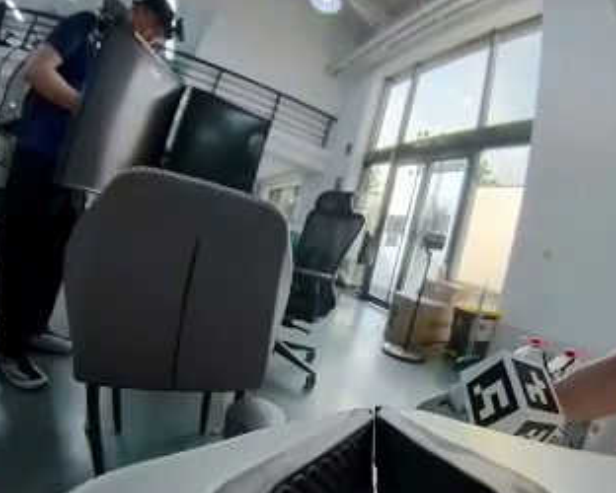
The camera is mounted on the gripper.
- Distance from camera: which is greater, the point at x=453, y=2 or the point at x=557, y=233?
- The point at x=453, y=2
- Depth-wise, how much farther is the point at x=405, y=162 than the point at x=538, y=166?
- 2.15 m
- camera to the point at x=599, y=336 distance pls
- 1.55 m
